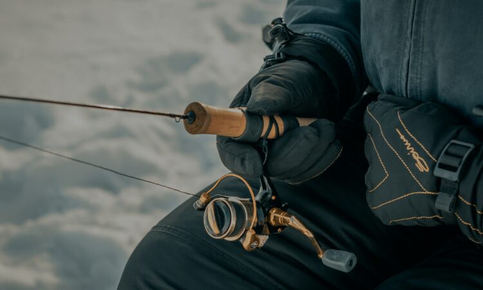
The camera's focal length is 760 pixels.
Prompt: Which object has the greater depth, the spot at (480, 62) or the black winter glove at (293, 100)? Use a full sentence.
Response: When the spot at (480, 62) and the black winter glove at (293, 100) are compared by camera distance, the farther is the black winter glove at (293, 100).

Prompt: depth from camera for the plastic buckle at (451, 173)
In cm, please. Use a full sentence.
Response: In this image, the depth of the plastic buckle at (451, 173) is roughly 53.3cm.

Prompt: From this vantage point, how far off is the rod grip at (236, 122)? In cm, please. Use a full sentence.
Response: The z-distance from the camera to the rod grip at (236, 122) is 57.5cm.

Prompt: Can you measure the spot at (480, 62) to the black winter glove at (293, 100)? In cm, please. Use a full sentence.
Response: The spot at (480, 62) and the black winter glove at (293, 100) are 15.5cm apart.

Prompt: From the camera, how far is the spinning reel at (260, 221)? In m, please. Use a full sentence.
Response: The distance between the lens and the spinning reel at (260, 221) is 0.596m.

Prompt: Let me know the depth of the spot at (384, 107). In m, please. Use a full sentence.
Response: In this image, the depth of the spot at (384, 107) is roughly 0.606m.

